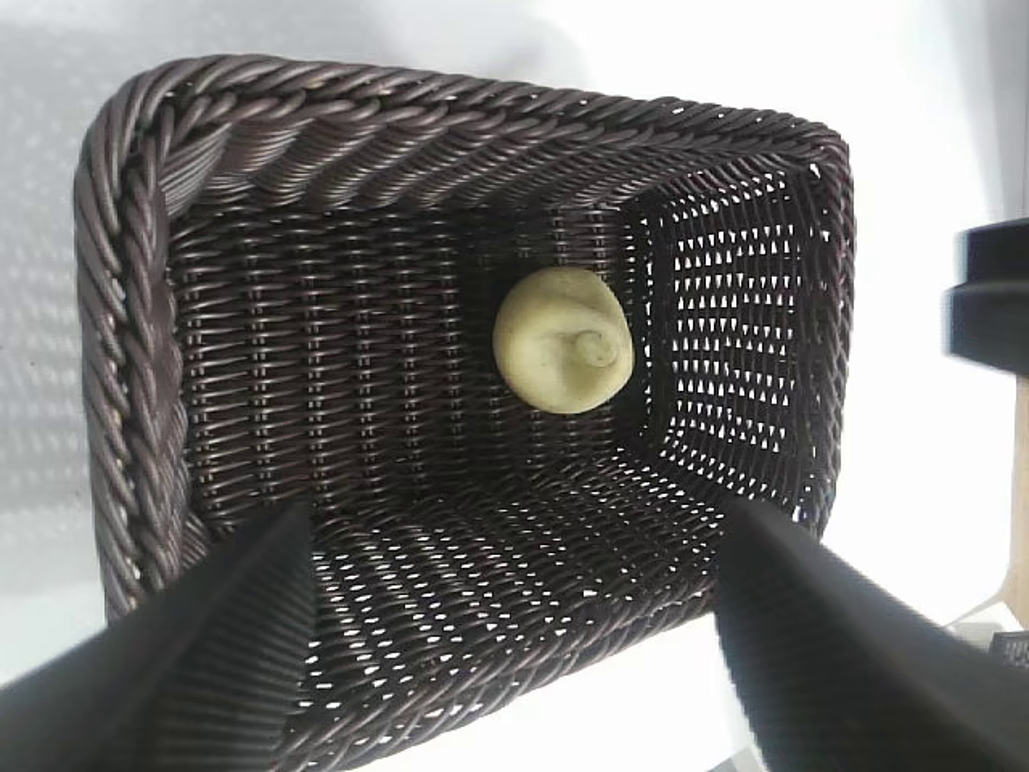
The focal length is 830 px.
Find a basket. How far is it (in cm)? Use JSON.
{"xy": [306, 234], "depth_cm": 29.6}
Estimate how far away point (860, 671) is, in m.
0.084
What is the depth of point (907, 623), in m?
0.089
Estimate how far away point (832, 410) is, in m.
0.330
